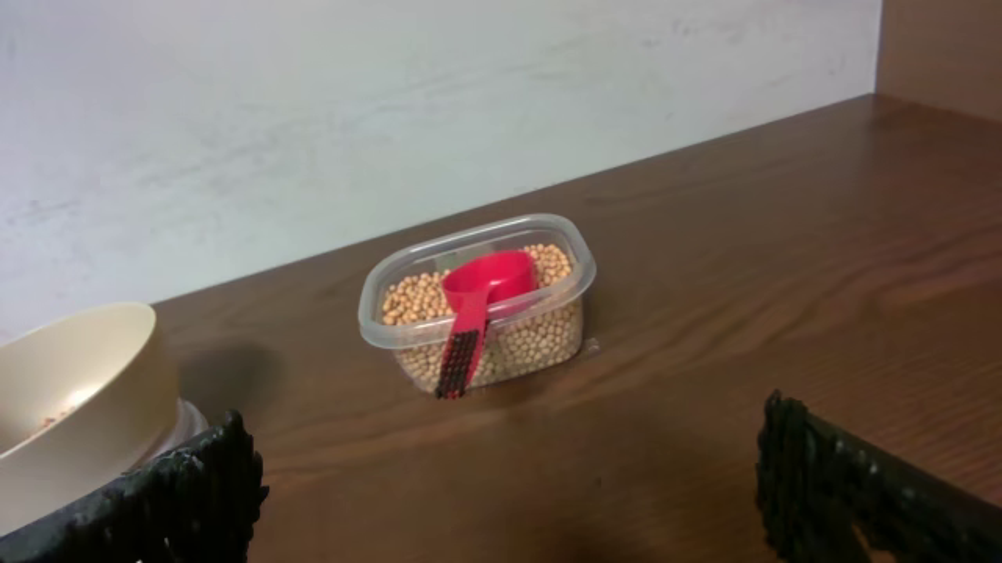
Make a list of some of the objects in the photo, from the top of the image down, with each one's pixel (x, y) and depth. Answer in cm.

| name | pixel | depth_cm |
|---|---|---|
| red measuring scoop | [470, 290] | 34.9 |
| clear plastic container | [540, 329] | 32.3 |
| cream bowl | [86, 396] | 37.4 |

